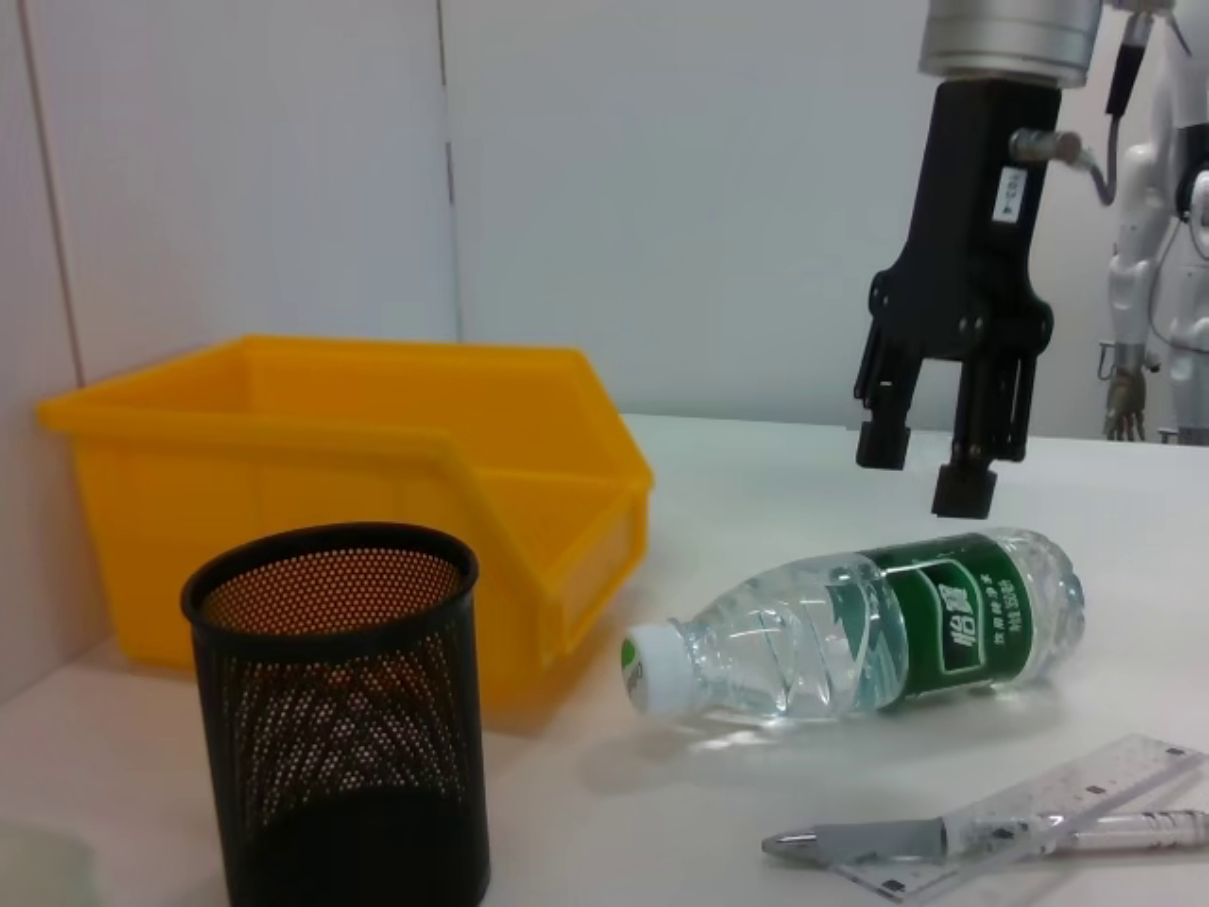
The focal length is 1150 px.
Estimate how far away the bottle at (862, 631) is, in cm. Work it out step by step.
Real span ≈ 18.3 cm
Opposite edges: (623, 671), (1081, 595)
Span in the image = sqrt((1081 - 623)^2 + (671 - 595)^2) = 464 px
Depth = focal length * real span / span in the image = 1150 * 18.3 / 464 = 45.4 cm
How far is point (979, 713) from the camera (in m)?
0.446
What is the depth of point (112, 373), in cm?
52.5
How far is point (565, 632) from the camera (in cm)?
43.9
